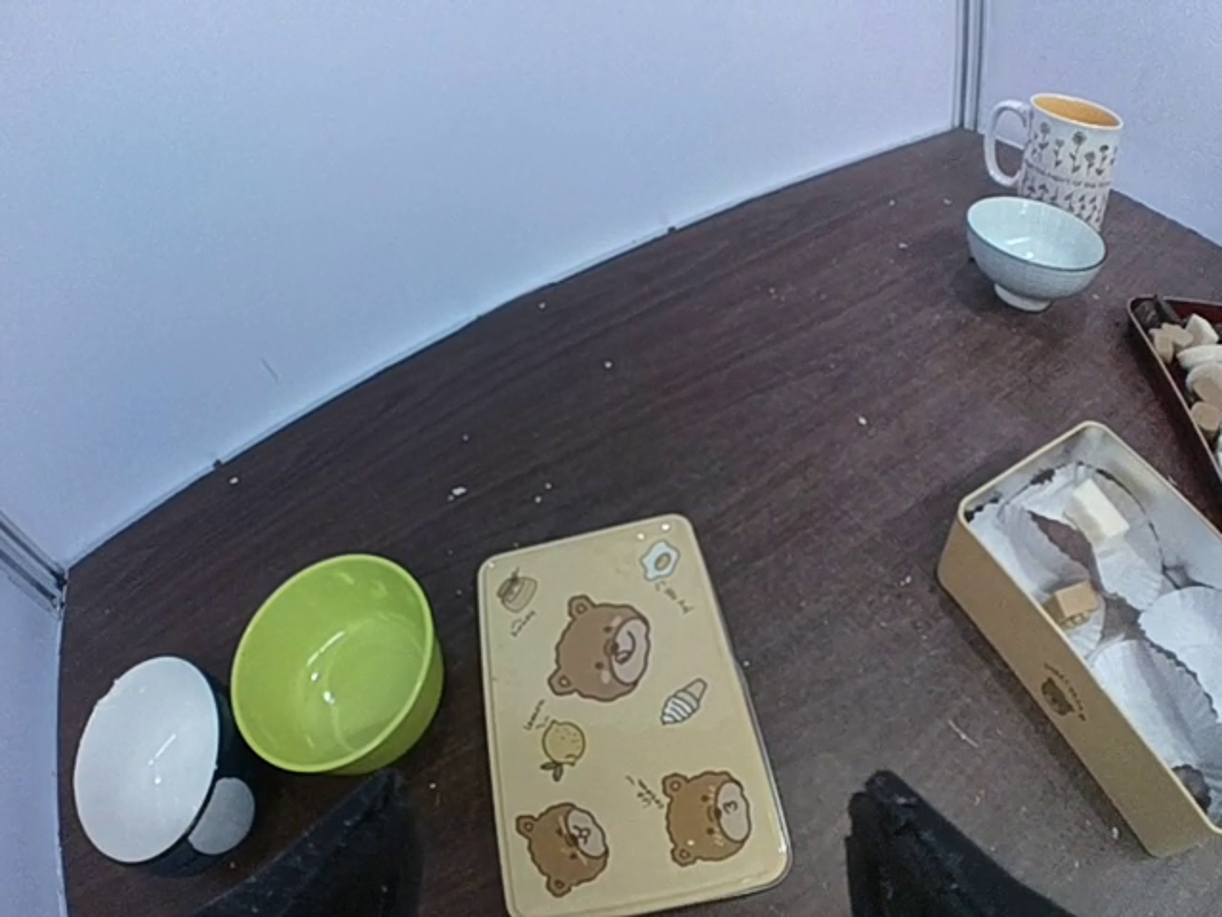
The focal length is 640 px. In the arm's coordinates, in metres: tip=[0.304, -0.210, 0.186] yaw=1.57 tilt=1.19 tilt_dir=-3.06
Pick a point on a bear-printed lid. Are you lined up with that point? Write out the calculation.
Bear-printed lid: at (634, 791)
Where the gripper would land if lowered straight down: (709, 904)
Error right in the image ≈ -0.029 m
Error up in the image ≈ 0.049 m
Image right, in the arm's axes = (cos(yaw), sin(yaw)) = (cos(1.57), sin(1.57)) = (0.001, 1.000)
Image up, in the arm's axes = (-sin(yaw), cos(yaw)) = (-1.000, 0.001)
Move = error right × image right + error up × image up = -0.029 × (0.001, 1.000) + 0.049 × (-1.000, 0.001) = (-0.049, -0.029) m
Target = tip + move = (0.304, -0.210) + (-0.049, -0.029) = (0.255, -0.239) m
Distance to move = √((-0.049)² + (-0.029)²) = 0.057 m
Lined up (within 0.02 m)? 0.057 ≥ 0.02, so no
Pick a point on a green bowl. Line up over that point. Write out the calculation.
Green bowl: at (337, 663)
Where the gripper would land if lowered straight down: (709, 904)
Error right in the image ≈ -0.190 m
Error up in the image ≈ 0.114 m
Image right, in the arm's axes = (cos(yaw), sin(yaw)) = (cos(1.57), sin(1.57)) = (0.001, 1.000)
Image up, in the arm's axes = (-sin(yaw), cos(yaw)) = (-1.000, 0.001)
Move = error right × image right + error up × image up = -0.190 × (0.001, 1.000) + 0.114 × (-1.000, 0.001) = (-0.114, -0.190) m
Target = tip + move = (0.304, -0.210) + (-0.114, -0.190) = (0.190, -0.400) m
Distance to move = √((-0.114)² + (-0.190)²) = 0.222 m
Already lined up (within 0.02 m)? 0.222 ≥ 0.02, so no
